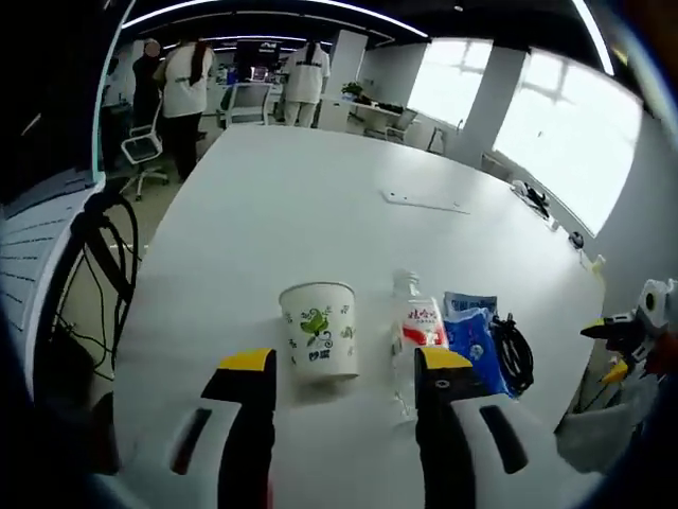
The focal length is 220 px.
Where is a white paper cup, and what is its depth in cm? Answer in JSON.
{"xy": [318, 341], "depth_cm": 16.0}
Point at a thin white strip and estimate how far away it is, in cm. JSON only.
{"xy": [424, 202], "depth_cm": 53.3}
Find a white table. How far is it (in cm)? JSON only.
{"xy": [318, 191], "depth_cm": 44.1}
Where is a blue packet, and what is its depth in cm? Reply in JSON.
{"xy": [469, 345], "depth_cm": 21.7}
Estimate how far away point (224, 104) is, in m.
1.755
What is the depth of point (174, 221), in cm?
28.2
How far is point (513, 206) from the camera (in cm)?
86.7
